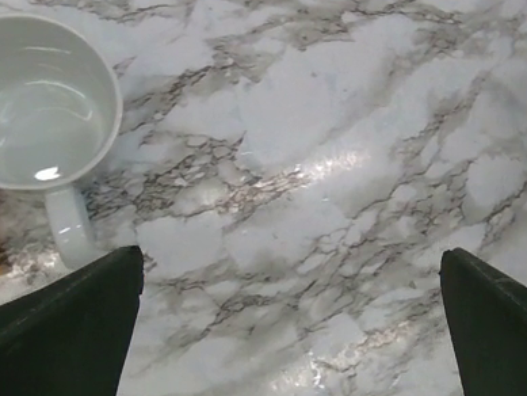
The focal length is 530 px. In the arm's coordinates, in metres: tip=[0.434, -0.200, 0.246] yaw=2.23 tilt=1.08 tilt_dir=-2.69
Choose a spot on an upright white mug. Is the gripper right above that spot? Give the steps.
Upright white mug: at (20, 102)
Where the gripper would land: (180, 272)
Gap right in the picture ≈ -0.104 m
Gap up in the picture ≈ 0.106 m
Picture right, in the arm's axes = (cos(yaw), sin(yaw)) = (cos(2.23), sin(2.23)) = (-0.612, 0.790)
Picture up, in the arm's axes = (-sin(yaw), cos(yaw)) = (-0.790, -0.612)
Move = gap right * picture right + gap up * picture up = -0.104 * (-0.612, 0.790) + 0.106 * (-0.790, -0.612) = (-0.020, -0.147) m
Goal = tip + move = (0.434, -0.200) + (-0.020, -0.147) = (0.414, -0.347) m
Length of the move = sqrt((-0.020)^2 + (-0.147)^2) = 0.148 m
Lined up (within 0.02 m)? 0.148 >= 0.02, so no
